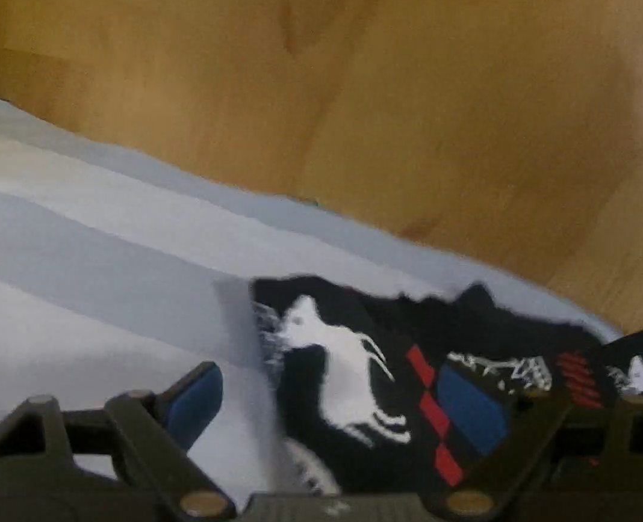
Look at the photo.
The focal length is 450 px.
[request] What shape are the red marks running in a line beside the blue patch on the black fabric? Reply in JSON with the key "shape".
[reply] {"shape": "diamond"}
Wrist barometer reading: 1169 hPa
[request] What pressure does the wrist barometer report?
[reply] The wrist barometer reports 1169 hPa.
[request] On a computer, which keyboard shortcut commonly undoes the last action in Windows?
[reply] Ctrl+Z
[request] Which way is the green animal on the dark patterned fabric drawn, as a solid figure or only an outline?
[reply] The large animal is white rather than green, and it is drawn as a solid figure.
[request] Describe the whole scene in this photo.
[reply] A black fabric item patterned with white animal figures and red and blue shapes lies on a pale cloth with wide grey and white stripes. Beyond the cloth is a smooth, warm brown wooden surface. The dark jaws of a gripper reach in along the bottom edge.
[request] So which is further, the spot at pixel <195, 287> or the point at <24, 285>? Format: JSON
[reply] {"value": "spot at pixel <195, 287>"}
